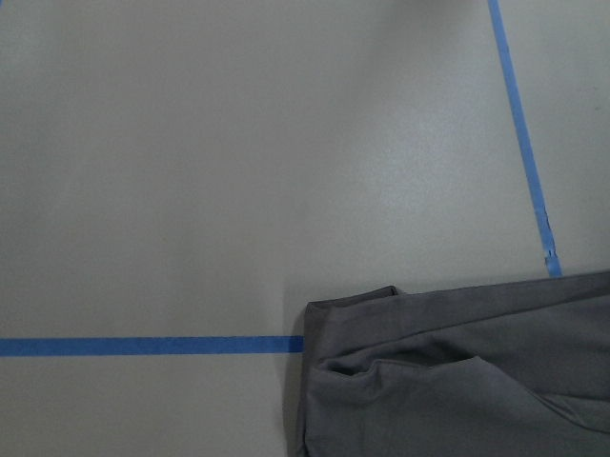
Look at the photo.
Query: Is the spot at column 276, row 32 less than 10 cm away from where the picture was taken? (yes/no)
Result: No
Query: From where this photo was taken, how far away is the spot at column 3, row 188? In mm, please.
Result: 279 mm
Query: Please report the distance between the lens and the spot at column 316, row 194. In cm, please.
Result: 30.4 cm
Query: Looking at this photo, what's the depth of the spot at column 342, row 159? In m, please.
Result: 0.315 m
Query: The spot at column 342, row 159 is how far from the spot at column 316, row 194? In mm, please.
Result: 34 mm
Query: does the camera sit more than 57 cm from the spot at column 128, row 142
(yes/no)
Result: No
